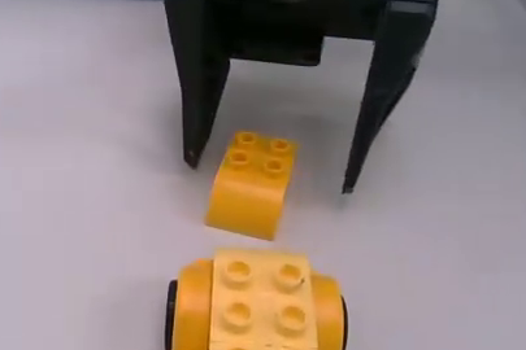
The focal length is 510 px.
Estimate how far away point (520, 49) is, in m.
0.38
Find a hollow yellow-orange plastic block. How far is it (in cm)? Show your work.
Pixel: (256, 167)
Endpoints: (217, 175), (285, 192)
Size in the image = √((285 - 217)² + (192 - 175)²) = 70 px
True size ≈ 3.1 cm
Depth = focal length × true size / size in the image = 510 × 3.1 / 70 = 22.6 cm
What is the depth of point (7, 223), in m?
0.23
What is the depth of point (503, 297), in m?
0.21
